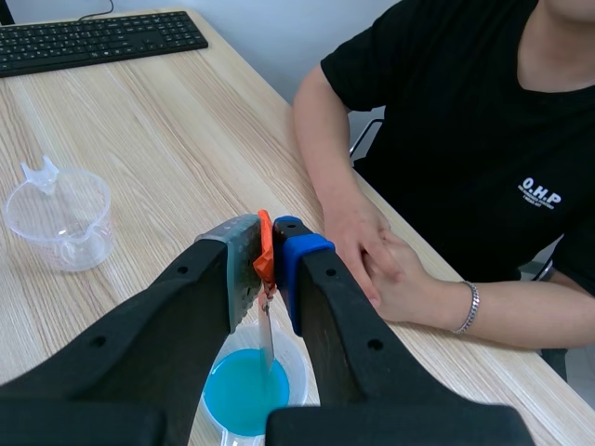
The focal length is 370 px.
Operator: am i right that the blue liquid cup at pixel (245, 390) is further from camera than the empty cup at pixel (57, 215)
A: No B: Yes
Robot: A
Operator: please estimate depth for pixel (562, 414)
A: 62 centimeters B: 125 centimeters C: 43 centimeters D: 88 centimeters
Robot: C
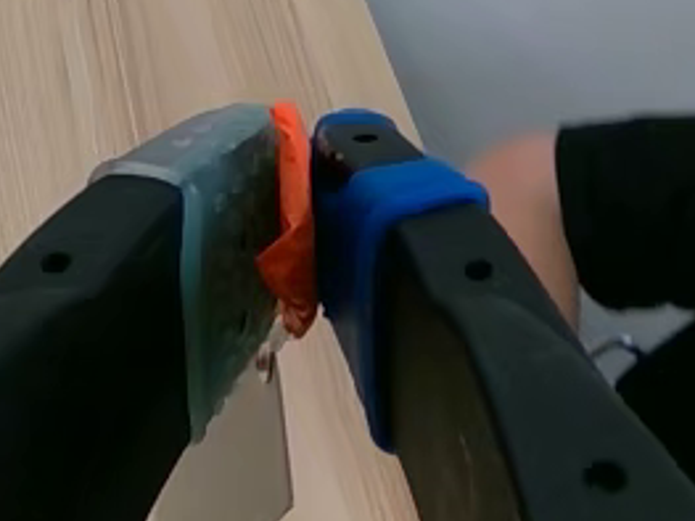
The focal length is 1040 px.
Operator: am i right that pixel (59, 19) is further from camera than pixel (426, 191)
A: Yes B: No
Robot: A
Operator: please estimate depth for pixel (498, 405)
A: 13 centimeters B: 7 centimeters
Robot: B
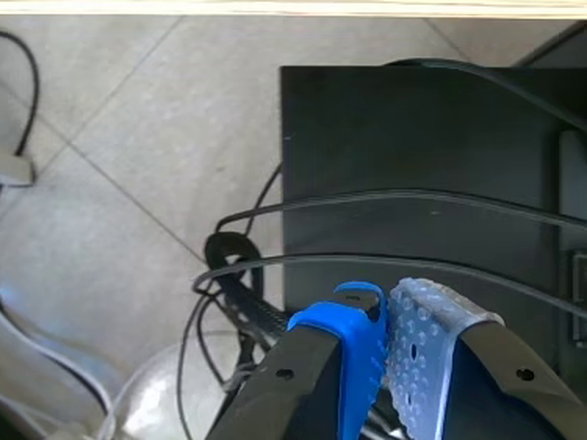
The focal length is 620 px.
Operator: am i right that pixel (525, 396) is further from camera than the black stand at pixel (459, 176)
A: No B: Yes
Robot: A
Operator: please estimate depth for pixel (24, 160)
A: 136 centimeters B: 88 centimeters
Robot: B
